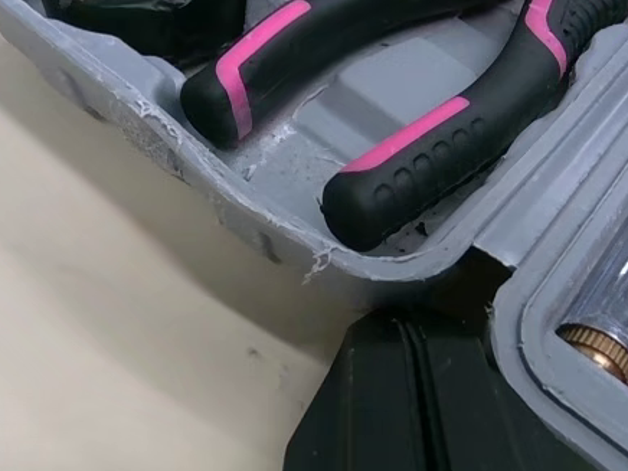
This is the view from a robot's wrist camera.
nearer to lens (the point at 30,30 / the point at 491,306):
The point at 491,306
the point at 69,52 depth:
9.8 centimeters
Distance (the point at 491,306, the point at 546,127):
3.9 centimeters
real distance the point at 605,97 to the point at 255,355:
8.1 centimeters
